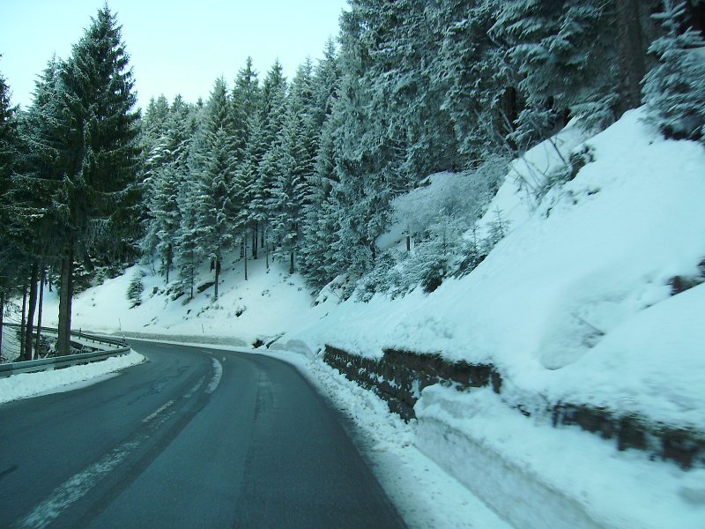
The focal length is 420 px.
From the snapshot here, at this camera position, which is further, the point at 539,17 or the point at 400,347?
the point at 539,17

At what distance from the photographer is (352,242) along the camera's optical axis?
26.4m

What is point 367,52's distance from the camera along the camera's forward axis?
69.5 feet

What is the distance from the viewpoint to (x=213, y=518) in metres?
3.27

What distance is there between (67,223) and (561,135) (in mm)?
17478

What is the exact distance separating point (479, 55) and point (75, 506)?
1551cm

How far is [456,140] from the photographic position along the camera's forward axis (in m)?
17.1

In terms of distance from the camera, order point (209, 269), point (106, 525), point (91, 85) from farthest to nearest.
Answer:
point (209, 269), point (91, 85), point (106, 525)

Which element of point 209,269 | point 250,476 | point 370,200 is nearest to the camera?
point 250,476

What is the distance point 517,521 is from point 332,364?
35.1 feet

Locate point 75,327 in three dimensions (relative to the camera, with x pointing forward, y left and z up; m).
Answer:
(53.09, 34.80, -7.91)

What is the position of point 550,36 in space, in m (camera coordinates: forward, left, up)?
(9.81, -4.59, 5.29)

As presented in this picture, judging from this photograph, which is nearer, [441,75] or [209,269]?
[441,75]

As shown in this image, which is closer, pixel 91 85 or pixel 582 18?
pixel 582 18

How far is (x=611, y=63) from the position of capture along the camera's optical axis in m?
10.1

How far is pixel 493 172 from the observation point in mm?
12867

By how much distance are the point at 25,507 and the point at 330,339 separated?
38.4 feet

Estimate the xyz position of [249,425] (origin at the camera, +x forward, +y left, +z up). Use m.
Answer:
(6.37, 1.55, -2.42)

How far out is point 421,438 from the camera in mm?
5094

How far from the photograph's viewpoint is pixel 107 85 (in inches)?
702

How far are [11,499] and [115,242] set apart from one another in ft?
54.1

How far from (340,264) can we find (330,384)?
64.7ft

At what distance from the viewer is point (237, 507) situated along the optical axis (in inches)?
137
